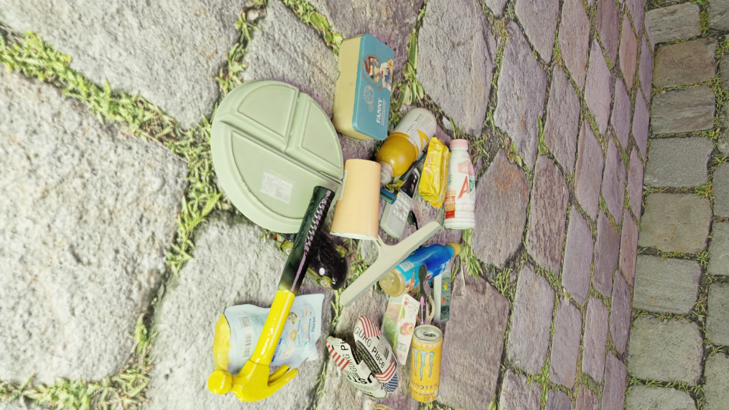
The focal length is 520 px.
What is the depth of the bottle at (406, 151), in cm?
97.9
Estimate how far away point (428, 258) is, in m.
0.99
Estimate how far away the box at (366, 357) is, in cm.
88.2
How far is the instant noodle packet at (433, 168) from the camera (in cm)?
107.5
